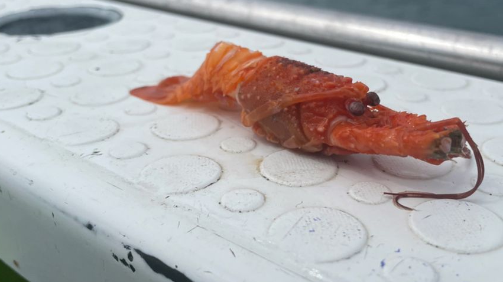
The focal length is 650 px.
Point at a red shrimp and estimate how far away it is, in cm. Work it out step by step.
Position in the image: (315, 110)
Endpoints: (133, 90), (482, 161)
Size in the image = sqrt((482 - 133)^2 + (161 - 90)^2) = 356 px
True size ≈ 8.6 cm
Depth = focal length * true size / size in the image = 650 * 8.6 / 356 = 15.7 cm
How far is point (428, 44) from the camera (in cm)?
25.2
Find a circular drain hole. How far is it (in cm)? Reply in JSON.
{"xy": [52, 20], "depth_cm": 28.9}
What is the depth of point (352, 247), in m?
0.128
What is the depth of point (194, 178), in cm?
15.1
